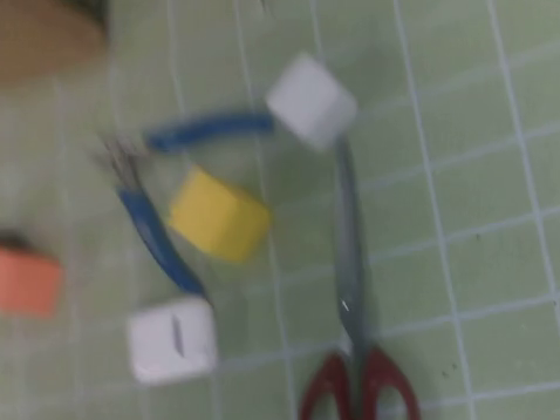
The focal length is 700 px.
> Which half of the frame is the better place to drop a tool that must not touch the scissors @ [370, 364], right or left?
Left.
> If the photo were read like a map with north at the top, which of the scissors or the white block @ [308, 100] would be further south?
The scissors.
